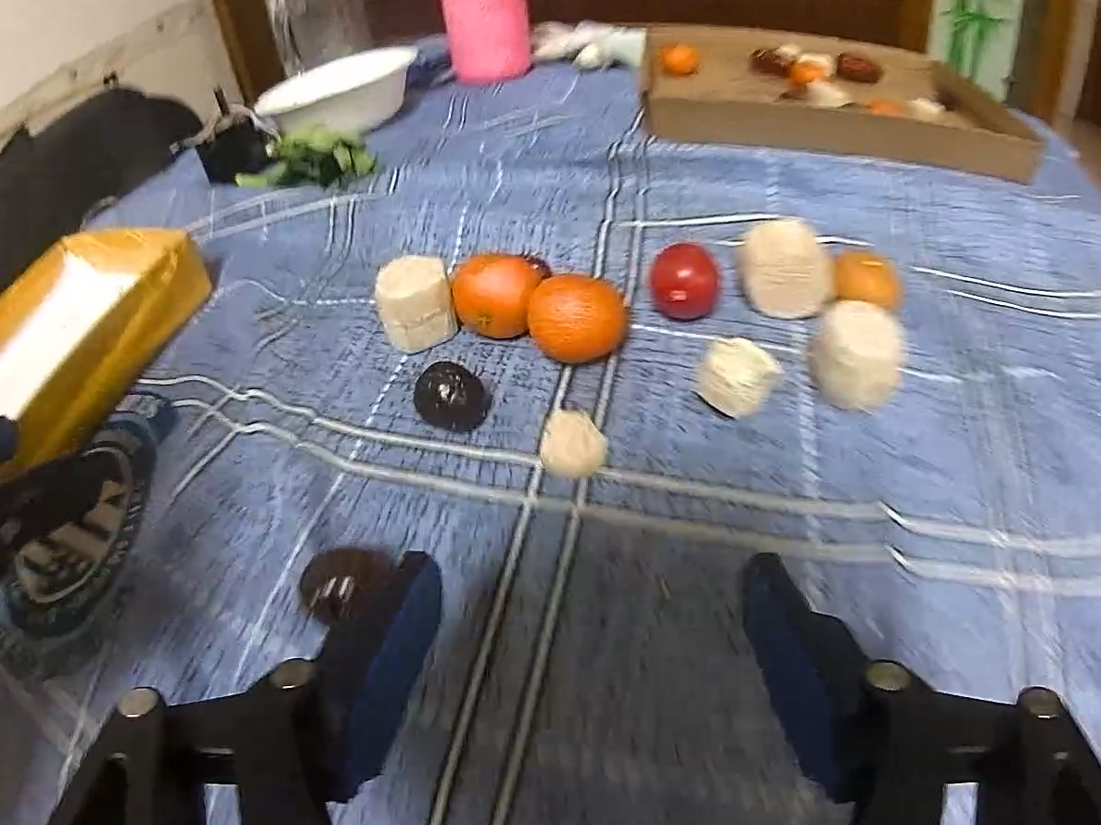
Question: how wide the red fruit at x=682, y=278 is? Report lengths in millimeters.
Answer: 27

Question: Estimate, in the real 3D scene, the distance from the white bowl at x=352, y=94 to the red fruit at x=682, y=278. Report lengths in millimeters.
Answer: 338

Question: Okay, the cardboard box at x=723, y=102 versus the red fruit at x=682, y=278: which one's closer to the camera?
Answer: red fruit

